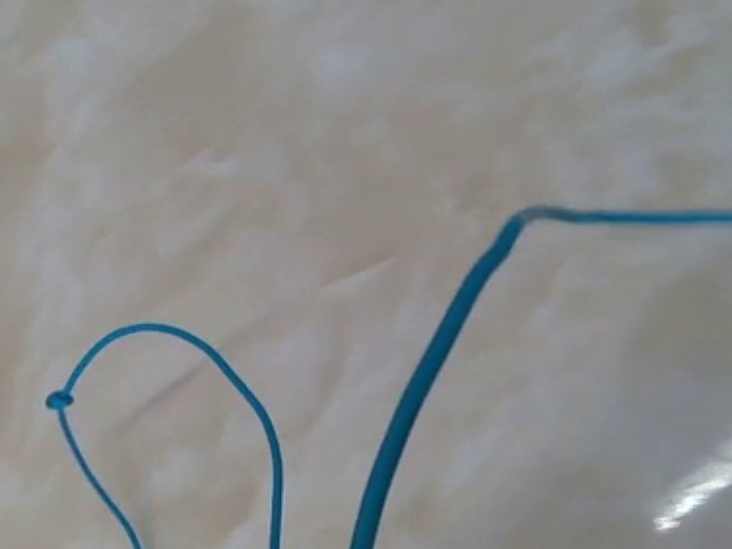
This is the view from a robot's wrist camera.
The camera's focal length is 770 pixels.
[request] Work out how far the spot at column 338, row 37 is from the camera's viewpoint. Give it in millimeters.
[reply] 245
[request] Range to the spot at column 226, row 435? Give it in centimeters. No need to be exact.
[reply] 21
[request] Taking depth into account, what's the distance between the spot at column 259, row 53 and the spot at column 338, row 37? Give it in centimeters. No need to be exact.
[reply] 3
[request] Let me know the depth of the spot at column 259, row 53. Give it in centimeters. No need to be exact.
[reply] 25
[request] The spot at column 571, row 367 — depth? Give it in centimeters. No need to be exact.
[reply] 19
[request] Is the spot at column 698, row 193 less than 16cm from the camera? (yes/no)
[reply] no
